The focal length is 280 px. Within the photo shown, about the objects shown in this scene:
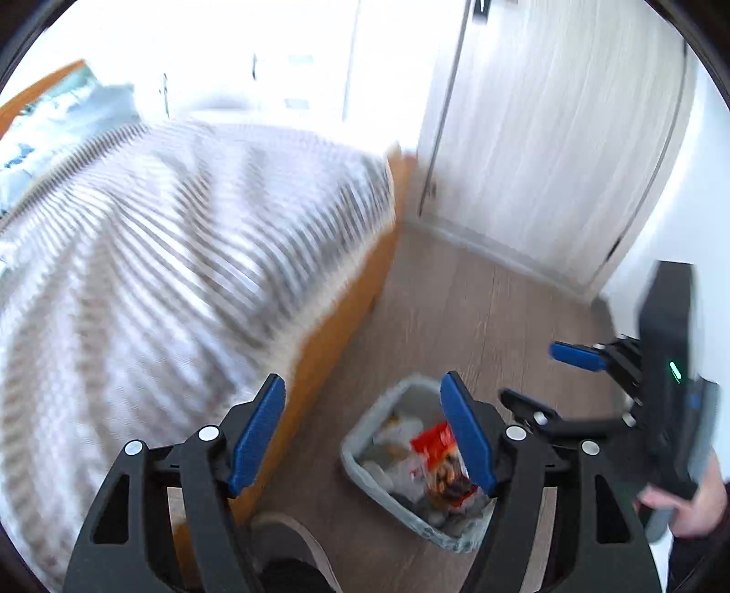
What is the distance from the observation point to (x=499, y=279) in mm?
947

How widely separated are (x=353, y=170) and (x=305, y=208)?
4.03 inches

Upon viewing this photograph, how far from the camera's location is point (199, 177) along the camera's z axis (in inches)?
10.87

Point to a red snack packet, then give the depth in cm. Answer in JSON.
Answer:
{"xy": [431, 443], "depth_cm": 41.9}

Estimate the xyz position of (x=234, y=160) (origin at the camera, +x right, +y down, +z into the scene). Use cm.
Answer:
(-16.9, -19.5, 31.0)

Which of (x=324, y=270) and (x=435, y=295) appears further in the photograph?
(x=435, y=295)

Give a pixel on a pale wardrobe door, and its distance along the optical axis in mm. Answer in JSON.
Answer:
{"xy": [548, 137], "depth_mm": 642}

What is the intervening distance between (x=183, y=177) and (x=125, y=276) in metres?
0.168

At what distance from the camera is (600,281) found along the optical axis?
85.1 centimetres

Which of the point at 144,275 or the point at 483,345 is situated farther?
the point at 483,345

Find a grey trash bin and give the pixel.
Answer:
(361, 461)

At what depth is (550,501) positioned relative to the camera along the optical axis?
0.444 meters

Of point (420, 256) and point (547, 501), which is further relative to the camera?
point (420, 256)

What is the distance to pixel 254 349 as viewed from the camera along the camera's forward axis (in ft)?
0.593

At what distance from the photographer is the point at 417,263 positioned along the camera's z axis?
3.093 ft

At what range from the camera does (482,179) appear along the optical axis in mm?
858

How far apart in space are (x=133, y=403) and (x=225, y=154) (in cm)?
35.5

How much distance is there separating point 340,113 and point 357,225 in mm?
871

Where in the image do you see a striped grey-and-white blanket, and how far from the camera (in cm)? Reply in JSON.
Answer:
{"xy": [183, 228], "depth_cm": 19.3}

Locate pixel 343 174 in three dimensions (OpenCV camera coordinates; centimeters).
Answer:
(-2.0, -15.2, 29.6)

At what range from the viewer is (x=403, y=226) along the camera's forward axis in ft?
3.607
